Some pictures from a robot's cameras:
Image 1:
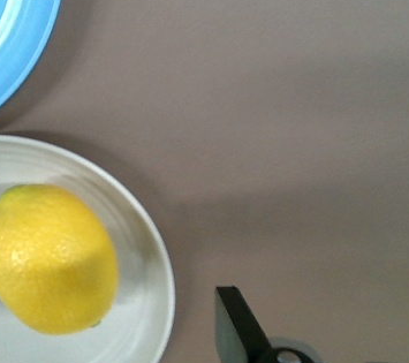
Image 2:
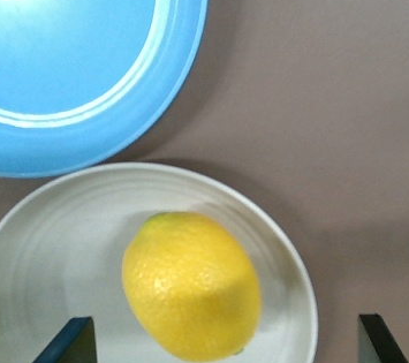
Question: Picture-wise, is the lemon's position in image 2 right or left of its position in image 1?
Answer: Right

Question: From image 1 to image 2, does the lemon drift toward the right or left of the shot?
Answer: Right

